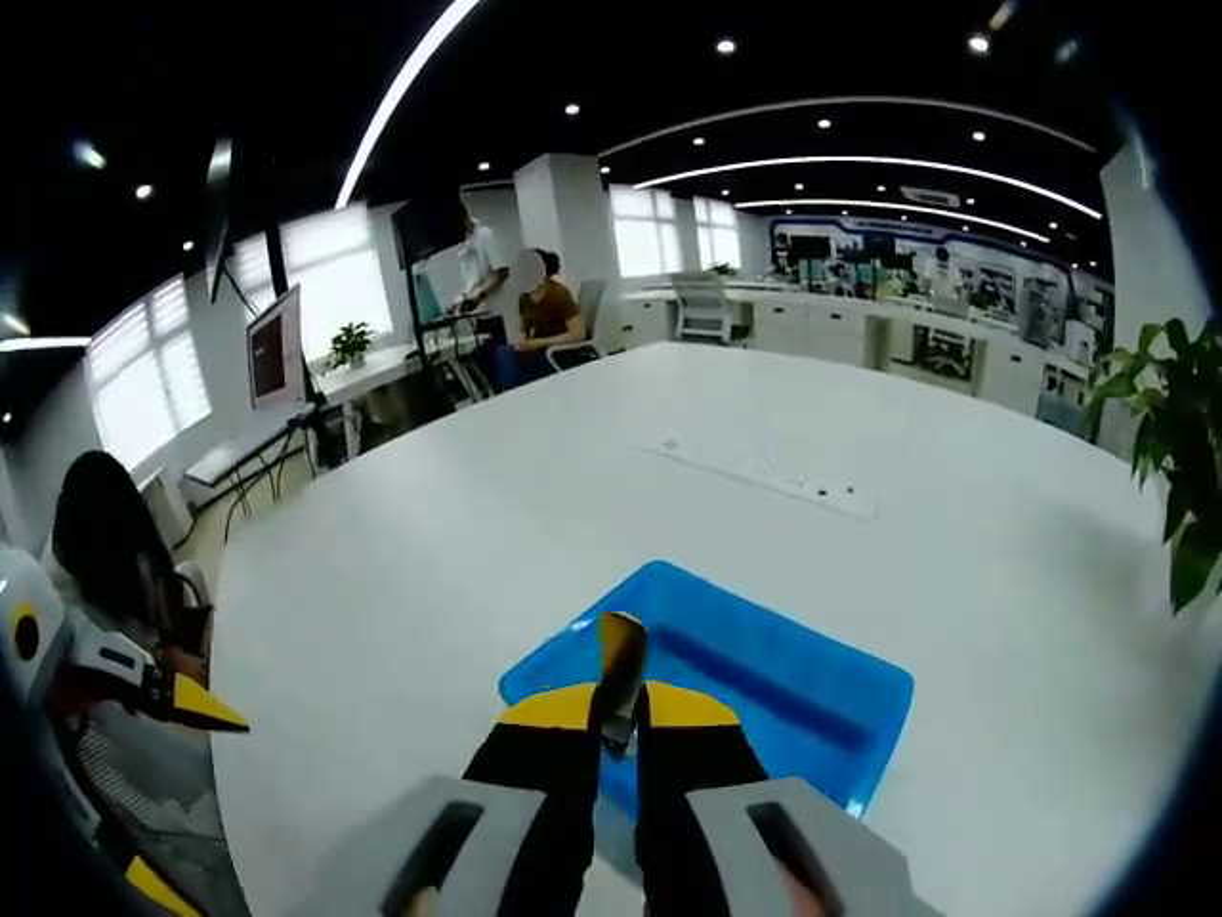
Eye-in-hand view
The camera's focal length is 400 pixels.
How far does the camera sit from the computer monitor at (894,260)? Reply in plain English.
From where the picture was taken, the computer monitor at (894,260) is about 3.276 m away.
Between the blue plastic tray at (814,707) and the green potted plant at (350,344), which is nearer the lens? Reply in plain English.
Of the two, the green potted plant at (350,344) and the blue plastic tray at (814,707), the one nearest the camera is the blue plastic tray.
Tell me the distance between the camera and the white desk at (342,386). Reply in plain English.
The distance from the camera to the white desk at (342,386) is 1.707 m.
